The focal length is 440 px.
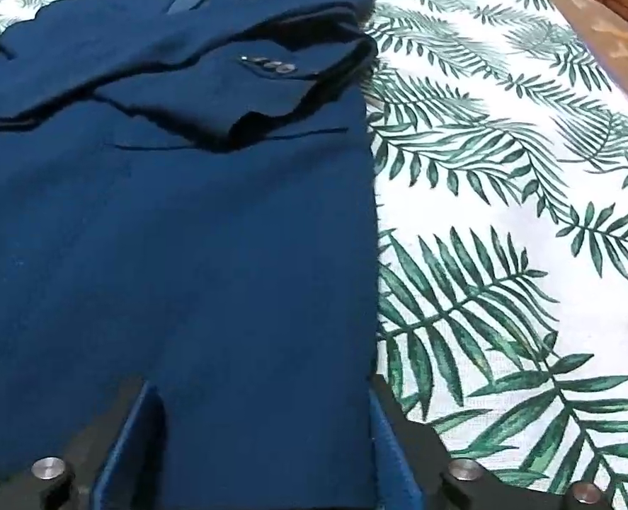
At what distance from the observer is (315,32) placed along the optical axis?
13.49 inches

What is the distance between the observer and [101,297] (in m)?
0.14

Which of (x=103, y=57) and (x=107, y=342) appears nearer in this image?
(x=107, y=342)

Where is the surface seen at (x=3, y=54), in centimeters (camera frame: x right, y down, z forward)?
(-33.5, -23.2, 35.6)

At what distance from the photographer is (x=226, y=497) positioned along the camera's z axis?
0.09 meters

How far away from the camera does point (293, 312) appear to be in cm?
13.6

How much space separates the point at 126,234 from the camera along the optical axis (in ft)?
0.53

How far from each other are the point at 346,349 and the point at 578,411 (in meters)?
0.09

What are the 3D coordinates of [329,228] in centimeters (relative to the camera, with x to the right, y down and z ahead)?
(0.6, -1.0, 16.7)

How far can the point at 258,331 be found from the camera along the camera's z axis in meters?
0.13

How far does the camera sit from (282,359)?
12.2 centimetres

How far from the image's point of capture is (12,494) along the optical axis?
5.7cm

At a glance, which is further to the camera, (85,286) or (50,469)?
(85,286)

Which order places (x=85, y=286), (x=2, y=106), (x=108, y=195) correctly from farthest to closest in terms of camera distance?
(x=2, y=106), (x=108, y=195), (x=85, y=286)

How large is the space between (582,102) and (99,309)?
0.40m

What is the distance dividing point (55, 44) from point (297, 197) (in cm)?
35.5

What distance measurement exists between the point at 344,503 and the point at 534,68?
42.5 centimetres

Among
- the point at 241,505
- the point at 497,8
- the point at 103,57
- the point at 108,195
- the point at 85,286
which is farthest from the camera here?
the point at 497,8

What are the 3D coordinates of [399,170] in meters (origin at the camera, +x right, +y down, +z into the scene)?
(0.047, -0.045, 0.230)

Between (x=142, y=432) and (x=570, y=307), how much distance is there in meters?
0.16

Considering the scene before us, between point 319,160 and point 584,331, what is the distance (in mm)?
140

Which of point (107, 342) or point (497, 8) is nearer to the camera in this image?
point (107, 342)

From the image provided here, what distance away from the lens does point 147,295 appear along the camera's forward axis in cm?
13.9
